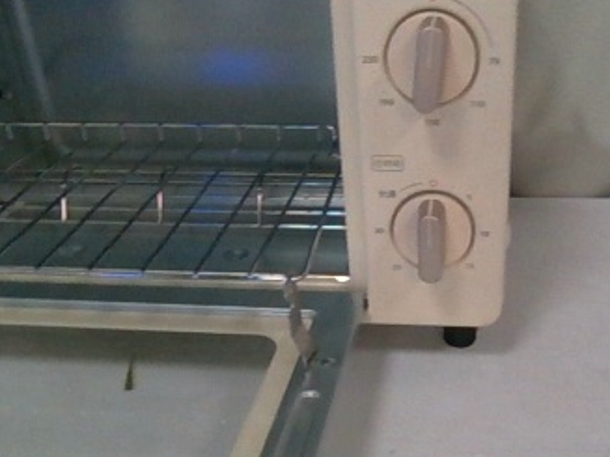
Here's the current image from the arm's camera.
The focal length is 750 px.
Input: So how far away from us is the point at (418, 112) in this picture (cm)? Digits only.
Output: 30.2
Input: How far is the point at (375, 142) from me, looking through this camera (cm)? Digits only.
Output: 31.3
Input: How far off is the point at (299, 297) from whoever took this picture (cm)? Digits only.
Output: 35.1
Input: The point at (299, 297) is how far from the point at (418, 112) (cm)? Digits only.
Output: 10.4
